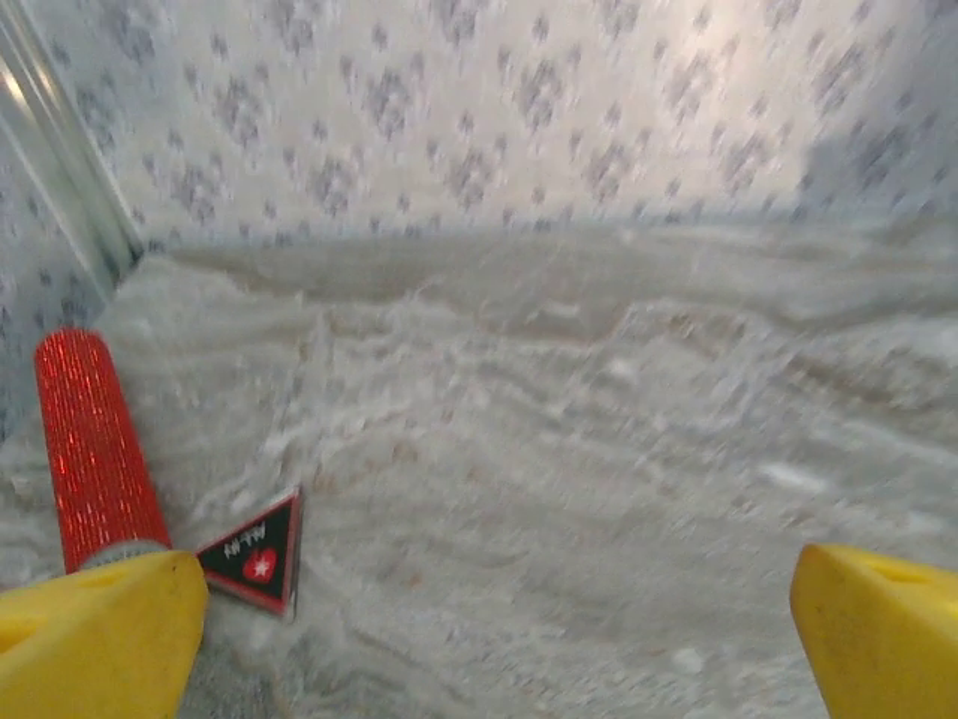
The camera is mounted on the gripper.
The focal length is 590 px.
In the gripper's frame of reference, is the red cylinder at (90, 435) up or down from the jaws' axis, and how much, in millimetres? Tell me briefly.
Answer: You'd move 86mm down.
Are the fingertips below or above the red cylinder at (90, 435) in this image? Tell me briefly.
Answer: In the image, the fingertips are below the red cylinder at (90, 435).
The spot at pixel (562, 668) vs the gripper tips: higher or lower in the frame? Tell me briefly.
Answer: In the frame, the spot at pixel (562, 668) appears lower than the gripper tips.
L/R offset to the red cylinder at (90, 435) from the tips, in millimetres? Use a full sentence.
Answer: The left/right displacement of the red cylinder at (90, 435) relative to the tool tip is 200mm left.
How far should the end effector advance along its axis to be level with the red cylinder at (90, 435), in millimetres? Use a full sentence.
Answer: The gripper's remaining advance to be level with the red cylinder at (90, 435) is 173mm.
